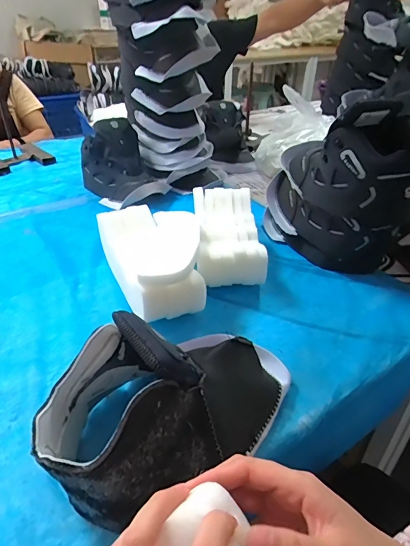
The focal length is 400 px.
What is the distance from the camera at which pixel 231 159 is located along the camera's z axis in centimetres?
106.9

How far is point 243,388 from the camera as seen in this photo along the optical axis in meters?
0.448

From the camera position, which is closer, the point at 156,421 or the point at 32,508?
the point at 156,421

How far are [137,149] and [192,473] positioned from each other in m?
0.765

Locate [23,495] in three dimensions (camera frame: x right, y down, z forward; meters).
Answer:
(-0.177, 0.217, 0.390)

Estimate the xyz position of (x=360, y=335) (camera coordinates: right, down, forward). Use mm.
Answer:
(225, 90, 576)

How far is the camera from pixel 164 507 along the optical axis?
23.0 cm

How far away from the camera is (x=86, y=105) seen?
2.485 m

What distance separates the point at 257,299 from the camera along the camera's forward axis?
0.642 m

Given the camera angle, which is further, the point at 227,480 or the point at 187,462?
the point at 187,462

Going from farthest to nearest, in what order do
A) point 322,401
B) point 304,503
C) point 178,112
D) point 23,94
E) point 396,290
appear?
point 23,94 > point 178,112 > point 396,290 > point 322,401 > point 304,503

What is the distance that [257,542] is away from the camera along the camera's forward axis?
0.716 ft

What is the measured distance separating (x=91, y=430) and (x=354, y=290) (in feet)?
1.490

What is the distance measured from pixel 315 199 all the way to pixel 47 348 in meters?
0.467

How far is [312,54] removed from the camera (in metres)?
2.442

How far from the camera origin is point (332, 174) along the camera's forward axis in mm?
594

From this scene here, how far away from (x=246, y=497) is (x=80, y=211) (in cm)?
73.7

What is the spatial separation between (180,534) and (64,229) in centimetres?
68.7

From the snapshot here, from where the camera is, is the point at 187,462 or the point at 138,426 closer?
the point at 138,426

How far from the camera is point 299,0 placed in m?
1.176

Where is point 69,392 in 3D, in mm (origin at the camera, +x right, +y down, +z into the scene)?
(-130, 115, 384)

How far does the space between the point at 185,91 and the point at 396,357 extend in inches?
27.65

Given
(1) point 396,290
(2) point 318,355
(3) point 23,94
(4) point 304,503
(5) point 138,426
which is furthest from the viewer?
(3) point 23,94
